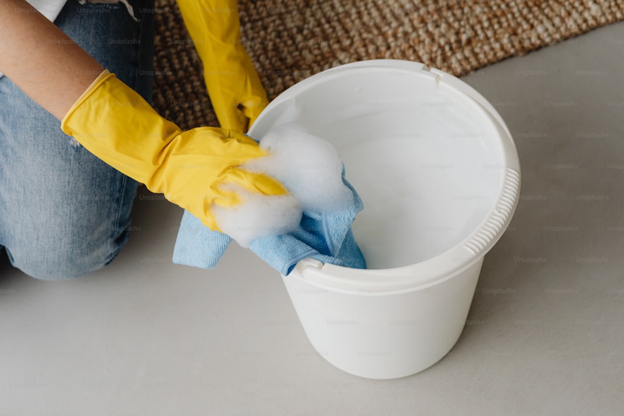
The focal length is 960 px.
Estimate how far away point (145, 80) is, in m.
1.379
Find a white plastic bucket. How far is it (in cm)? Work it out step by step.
Position in the image: (404, 214)
Edge pixels: (392, 377), (412, 62)
Size in pixels = sqrt((412 - 392)**2 + (377 - 62)**2) = 316 px
Physical size ~ 39.1 cm
Depth = focal length * physical size / size in pixels = 960 * 39.1 / 316 = 118.8 cm
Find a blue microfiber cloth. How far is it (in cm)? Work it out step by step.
Position in the image: (278, 248)
Edge pixels: (173, 248), (353, 237)
Size in pixels = sqrt((353 - 173)**2 + (248 - 237)**2) = 180 px
Physical size ~ 20.1 cm
Depth = focal length * physical size / size in pixels = 960 * 20.1 / 180 = 107.2 cm
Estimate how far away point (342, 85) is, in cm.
119.1
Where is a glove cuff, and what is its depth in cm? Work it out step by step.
Position in the image: (83, 98)
Edge pixels: (61, 129), (107, 69)
Size in pixels = sqrt((107 - 61)**2 + (129 - 69)**2) = 76 px
Physical size ~ 8.4 cm
Depth = focal length * physical size / size in pixels = 960 * 8.4 / 76 = 106.1 cm
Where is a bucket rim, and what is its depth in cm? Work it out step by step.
Position in the image: (453, 254)
Edge pixels: (399, 293), (442, 72)
Size in pixels = sqrt((442 - 399)**2 + (293 - 72)**2) = 225 px
Physical size ~ 23.9 cm
Depth = focal length * physical size / size in pixels = 960 * 23.9 / 225 = 102.0 cm
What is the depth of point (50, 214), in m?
1.302
